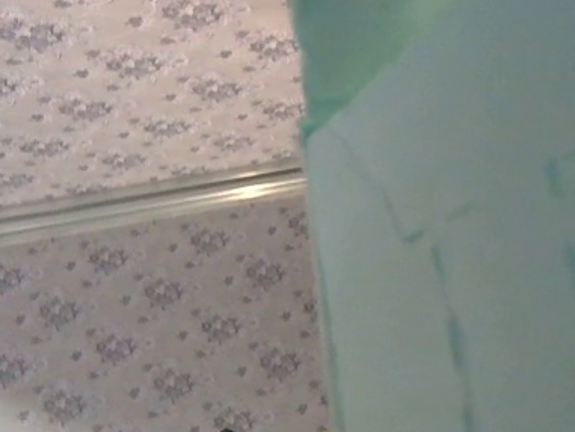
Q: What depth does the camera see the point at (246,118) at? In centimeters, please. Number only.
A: 67.9
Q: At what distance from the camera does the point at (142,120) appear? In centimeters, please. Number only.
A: 65.3
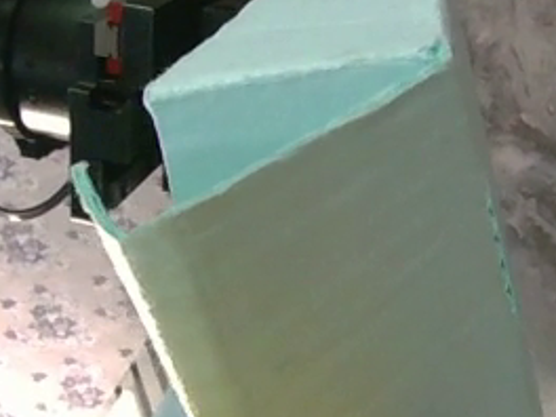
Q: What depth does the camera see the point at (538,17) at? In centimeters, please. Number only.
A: 56.2
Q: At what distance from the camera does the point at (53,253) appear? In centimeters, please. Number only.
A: 79.9
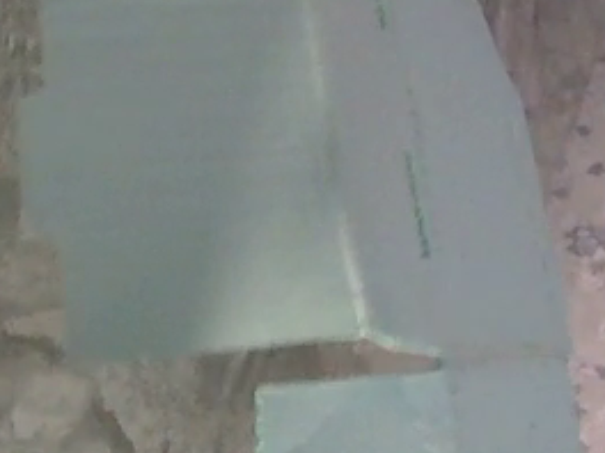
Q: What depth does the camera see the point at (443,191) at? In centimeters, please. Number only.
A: 18.8
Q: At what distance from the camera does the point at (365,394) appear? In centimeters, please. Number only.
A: 14.3
